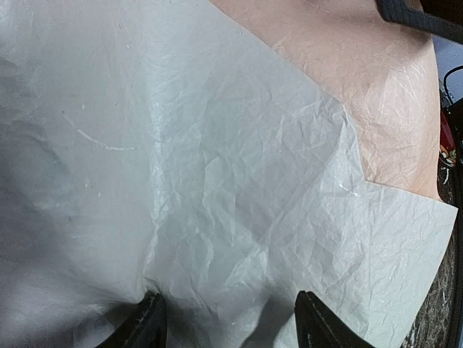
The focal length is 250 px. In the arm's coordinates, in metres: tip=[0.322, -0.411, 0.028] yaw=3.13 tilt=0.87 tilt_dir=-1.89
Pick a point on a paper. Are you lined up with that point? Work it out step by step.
Paper: at (177, 163)
Going straight down, the gripper lands at: (230, 306)
Gap right in the picture: about -0.026 m
Gap up in the picture: about 0.056 m
Picture right, in the arm's axes = (cos(yaw), sin(yaw)) = (cos(3.13), sin(3.13)) = (-1.000, 0.012)
Picture up, in the arm's axes = (-sin(yaw), cos(yaw)) = (-0.012, -1.000)
Move = gap right * picture right + gap up * picture up = -0.026 * (-1.000, 0.012) + 0.056 * (-0.012, -1.000) = (0.025, -0.056) m
New position = tip + move = (0.322, -0.411) + (0.025, -0.056) = (0.347, -0.467) m
Distance to move = sqrt(0.025^2 + (-0.056)^2) = 0.061 m
Lined up (within 0.02 m)? 0.061 >= 0.02, so no
